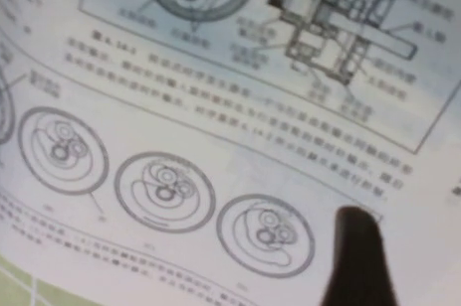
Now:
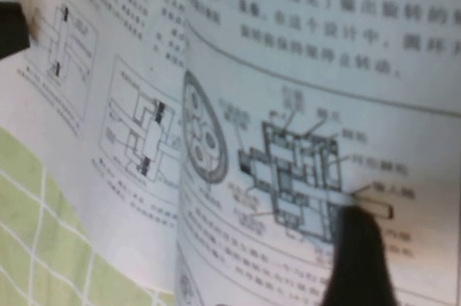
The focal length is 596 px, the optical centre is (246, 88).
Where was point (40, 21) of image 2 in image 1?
out of view
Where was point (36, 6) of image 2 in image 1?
out of view
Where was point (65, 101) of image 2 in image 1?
out of view
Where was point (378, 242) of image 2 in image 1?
on the gripper
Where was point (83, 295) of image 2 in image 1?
out of view
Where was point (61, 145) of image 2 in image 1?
out of view
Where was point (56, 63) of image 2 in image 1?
out of view
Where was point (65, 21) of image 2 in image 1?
out of view
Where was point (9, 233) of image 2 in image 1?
out of view
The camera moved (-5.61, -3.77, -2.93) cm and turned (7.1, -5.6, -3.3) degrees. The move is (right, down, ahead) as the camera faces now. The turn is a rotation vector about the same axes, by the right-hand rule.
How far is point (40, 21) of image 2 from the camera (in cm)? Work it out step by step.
In image 1: out of view, so can't triangulate
Depth: about 28.8 cm
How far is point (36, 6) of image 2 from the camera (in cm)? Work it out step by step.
In image 1: out of view, so can't triangulate
Depth: about 28.7 cm
